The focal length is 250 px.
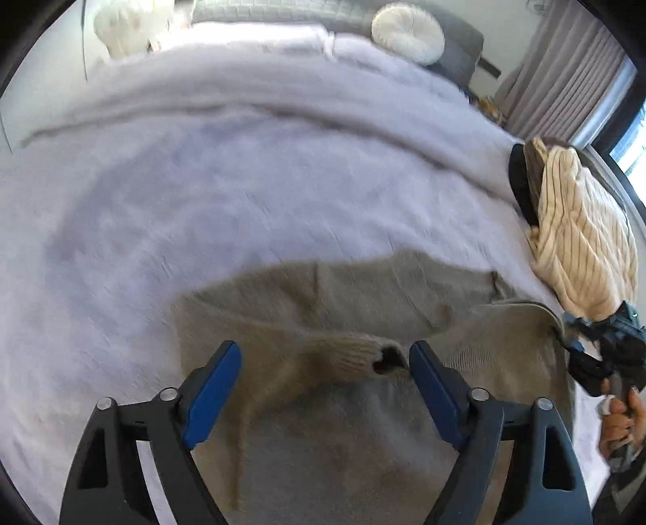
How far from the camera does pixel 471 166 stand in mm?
380

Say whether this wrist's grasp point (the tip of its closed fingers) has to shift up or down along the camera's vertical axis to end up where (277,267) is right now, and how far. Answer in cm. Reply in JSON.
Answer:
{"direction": "up", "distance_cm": 4.0}

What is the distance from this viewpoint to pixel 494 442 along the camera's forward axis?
0.154 feet

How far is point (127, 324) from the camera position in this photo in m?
0.14

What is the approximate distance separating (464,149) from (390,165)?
223 mm

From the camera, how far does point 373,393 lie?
167 millimetres

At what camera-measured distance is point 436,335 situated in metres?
0.20

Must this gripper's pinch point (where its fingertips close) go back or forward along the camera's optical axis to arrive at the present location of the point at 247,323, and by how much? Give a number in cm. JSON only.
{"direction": "forward", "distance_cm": 3.2}

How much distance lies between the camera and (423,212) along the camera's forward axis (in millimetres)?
286

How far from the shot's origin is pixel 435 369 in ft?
0.28

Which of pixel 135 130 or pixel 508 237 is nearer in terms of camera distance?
pixel 135 130

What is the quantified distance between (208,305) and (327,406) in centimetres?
11.1

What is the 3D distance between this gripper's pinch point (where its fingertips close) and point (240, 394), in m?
0.07

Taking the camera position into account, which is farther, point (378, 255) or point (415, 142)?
point (415, 142)

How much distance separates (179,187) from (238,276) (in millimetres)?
122

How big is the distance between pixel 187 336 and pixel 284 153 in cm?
22.8

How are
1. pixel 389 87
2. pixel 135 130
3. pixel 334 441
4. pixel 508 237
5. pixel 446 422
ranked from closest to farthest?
pixel 446 422
pixel 334 441
pixel 135 130
pixel 508 237
pixel 389 87

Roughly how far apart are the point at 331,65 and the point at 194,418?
2.237 feet

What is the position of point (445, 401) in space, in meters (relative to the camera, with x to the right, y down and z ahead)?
(0.042, 0.045, 0.072)

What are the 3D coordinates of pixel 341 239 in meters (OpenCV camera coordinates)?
(0.014, -0.032, 0.226)

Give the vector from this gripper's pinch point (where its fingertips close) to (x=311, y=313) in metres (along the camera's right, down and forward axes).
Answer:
(-0.011, -0.006, 0.049)

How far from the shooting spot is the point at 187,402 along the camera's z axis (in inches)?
2.60

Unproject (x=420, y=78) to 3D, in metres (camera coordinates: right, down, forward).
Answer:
(0.384, -0.805, 0.732)

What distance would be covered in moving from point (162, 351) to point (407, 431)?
0.636 feet

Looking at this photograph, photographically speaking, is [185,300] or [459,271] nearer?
[185,300]

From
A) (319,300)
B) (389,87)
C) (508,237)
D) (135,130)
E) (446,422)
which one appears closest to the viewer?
(446,422)

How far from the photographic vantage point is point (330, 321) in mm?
182
